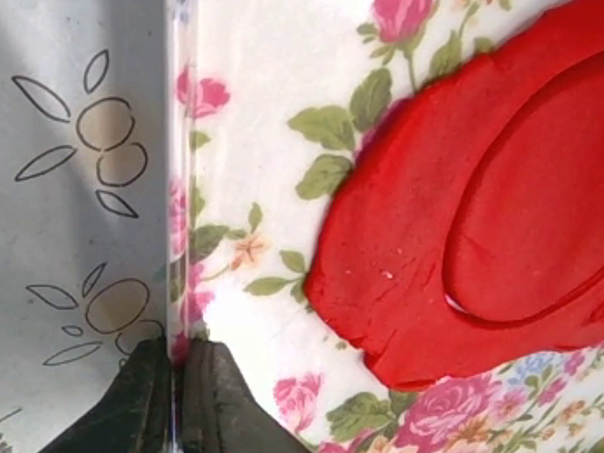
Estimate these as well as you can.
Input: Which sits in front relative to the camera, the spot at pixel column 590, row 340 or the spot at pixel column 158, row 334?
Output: It's the spot at pixel column 158, row 334.
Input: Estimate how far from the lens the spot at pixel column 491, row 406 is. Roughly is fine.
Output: 22 centimetres from the camera.
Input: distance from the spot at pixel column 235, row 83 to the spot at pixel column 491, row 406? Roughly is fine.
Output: Around 14 centimetres.
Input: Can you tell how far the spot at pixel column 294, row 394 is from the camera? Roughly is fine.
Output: 17 centimetres or so.
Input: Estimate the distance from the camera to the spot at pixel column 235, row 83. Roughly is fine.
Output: 12 centimetres from the camera.
